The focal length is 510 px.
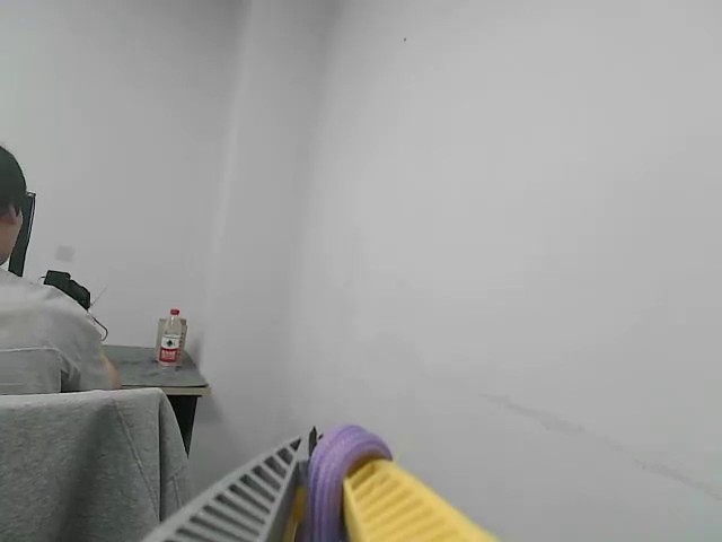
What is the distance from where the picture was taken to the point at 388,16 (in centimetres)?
160.1

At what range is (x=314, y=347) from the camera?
184.0cm

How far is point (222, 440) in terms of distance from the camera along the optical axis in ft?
6.71

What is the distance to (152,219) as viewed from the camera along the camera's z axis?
2034mm

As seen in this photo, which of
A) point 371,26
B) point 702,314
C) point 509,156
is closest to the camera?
point 702,314

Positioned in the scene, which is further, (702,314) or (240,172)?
(240,172)

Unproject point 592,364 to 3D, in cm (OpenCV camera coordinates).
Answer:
(42.4, 17.0, 89.7)

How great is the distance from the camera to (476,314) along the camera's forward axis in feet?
3.81

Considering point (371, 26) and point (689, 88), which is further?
point (371, 26)

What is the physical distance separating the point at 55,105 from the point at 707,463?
2148 millimetres

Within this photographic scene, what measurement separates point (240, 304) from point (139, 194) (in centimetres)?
58.2

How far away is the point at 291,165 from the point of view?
6.482 feet

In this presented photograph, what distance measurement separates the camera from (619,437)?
2.756ft

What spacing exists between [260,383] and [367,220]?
85.8cm

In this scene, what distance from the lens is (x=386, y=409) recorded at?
1.43 metres

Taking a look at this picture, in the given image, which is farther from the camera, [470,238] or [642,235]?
[470,238]

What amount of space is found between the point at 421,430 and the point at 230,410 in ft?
3.31

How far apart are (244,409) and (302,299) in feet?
1.69

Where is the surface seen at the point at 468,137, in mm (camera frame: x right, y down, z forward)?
(288, -310, 1237)

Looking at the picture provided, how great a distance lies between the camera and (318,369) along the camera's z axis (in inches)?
70.58

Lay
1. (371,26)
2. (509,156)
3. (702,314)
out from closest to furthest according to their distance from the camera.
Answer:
(702,314)
(509,156)
(371,26)

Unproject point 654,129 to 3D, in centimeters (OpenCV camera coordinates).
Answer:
(50.1, -22.4, 84.3)

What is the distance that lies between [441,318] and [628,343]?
18.94 inches
